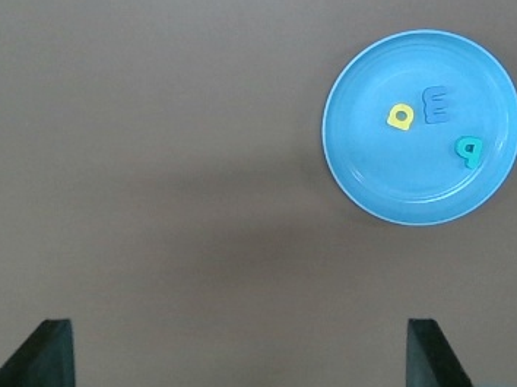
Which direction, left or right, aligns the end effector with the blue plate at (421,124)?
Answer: Right
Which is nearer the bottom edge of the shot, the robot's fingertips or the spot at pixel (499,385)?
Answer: The spot at pixel (499,385)
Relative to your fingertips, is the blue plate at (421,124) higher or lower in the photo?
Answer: Higher
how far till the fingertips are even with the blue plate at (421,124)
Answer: Approximately 41.5 cm
